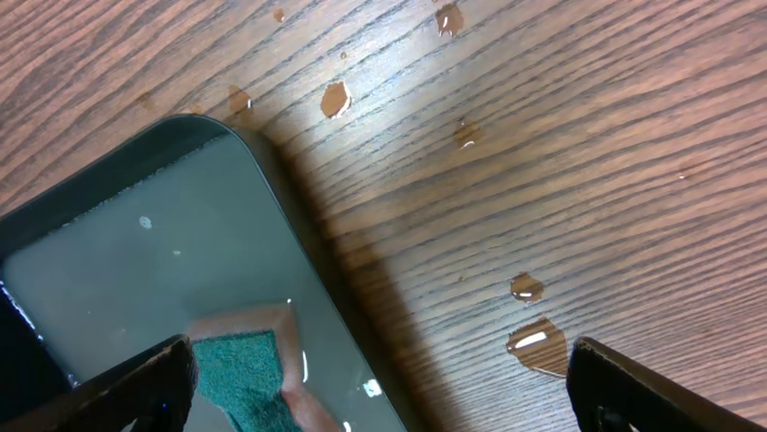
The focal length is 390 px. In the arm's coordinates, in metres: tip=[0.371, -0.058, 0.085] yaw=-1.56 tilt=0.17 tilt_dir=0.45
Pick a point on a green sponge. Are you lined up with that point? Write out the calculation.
Green sponge: pixel (237, 358)
Going straight down, the gripper lands at: (395, 236)
Error right in the picture ≈ -0.075 m
Error up in the picture ≈ -0.057 m
Picture right, in the arm's axes = (cos(yaw), sin(yaw)) = (cos(-1.56), sin(-1.56)) = (0.011, -1.000)
Picture up, in the arm's axes = (-sin(yaw), cos(yaw)) = (1.000, 0.011)
Move = error right · picture right + error up · picture up = -0.075 · (0.011, -1.000) + (-0.057) · (1.000, 0.011) = (-0.058, 0.074) m
New position = tip + move = (0.371, -0.058) + (-0.058, 0.074) = (0.313, 0.016) m
Length of the move = √((-0.058)² + 0.074²) = 0.094 m
Lined up (within 0.02 m)? 0.094 ≥ 0.02, so no
